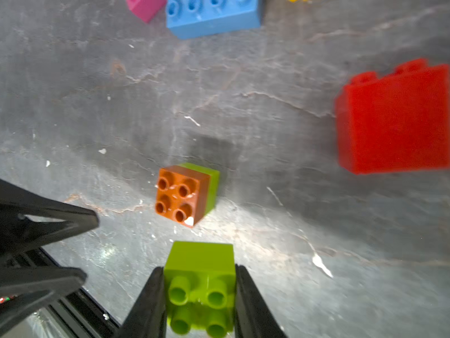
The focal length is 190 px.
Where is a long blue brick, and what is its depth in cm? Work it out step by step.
Location: (195, 18)
Edge pixels: (167, 19), (260, 19)
Size in the image = 260 − 167 = 93 px
Real size ≈ 6.5 cm
Distance from the camera = focal length × real size ÷ size in the image = 190 × 6.5 ÷ 93 = 13.3 cm
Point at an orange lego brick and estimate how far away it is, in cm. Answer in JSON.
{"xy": [182, 183], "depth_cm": 12.0}
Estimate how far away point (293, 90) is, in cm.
12.3
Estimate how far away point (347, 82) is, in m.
0.111
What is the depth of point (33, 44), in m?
0.246
